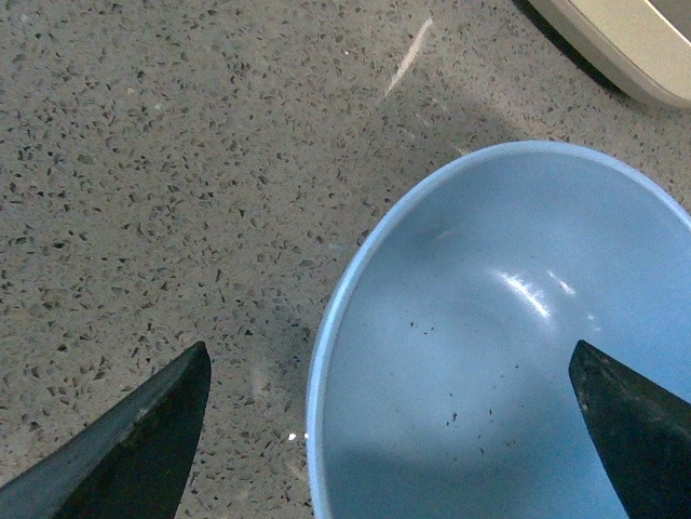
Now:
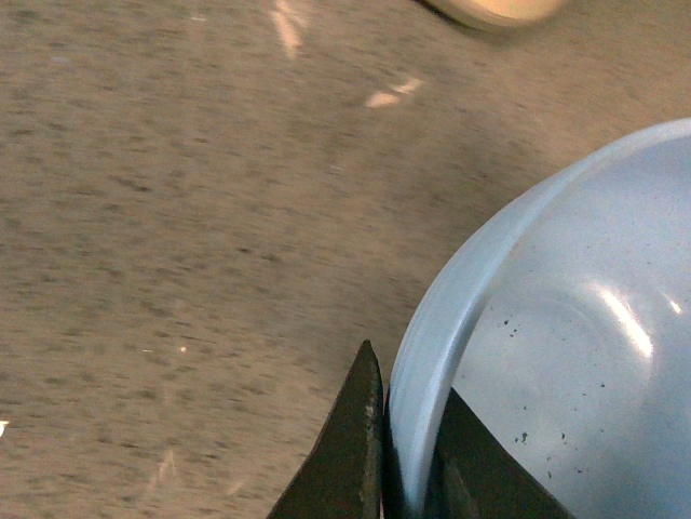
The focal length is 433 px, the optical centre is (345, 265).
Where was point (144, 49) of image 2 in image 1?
[340, 105]
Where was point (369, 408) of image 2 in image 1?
on the gripper
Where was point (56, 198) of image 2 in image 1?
[258, 253]
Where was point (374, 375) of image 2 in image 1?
on the gripper
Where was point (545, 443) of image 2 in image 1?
moved
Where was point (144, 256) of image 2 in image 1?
hidden
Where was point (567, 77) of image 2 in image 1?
out of view
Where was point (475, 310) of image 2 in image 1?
moved
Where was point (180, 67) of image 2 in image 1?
[372, 125]
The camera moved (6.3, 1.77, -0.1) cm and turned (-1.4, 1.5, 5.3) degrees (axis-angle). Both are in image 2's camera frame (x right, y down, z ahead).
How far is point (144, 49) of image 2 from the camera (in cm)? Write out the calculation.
Match in image 1: (340, 105)
Lens distortion: small
Without the rotation = (340, 105) rotated by (1.4, -1.5, -5.3) degrees = (313, 94)
Parallax in x = 313 − 144 = 169 px
Pixels from centre = 313 − 345 = -32 px
Depth = (focal length × move right − pixels from centre × move ahead) ÷ parallax = (433 × 6.3 − (-32) × (-0.1)) ÷ 169 = (2727.9 − 3.2) ÷ 169 = 2724.7 ÷ 169 = 16.1 cm
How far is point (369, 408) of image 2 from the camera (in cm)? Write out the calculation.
Match in image 1: it moves with the camera, so can't triangulate
Depth ≈ 7.5 cm
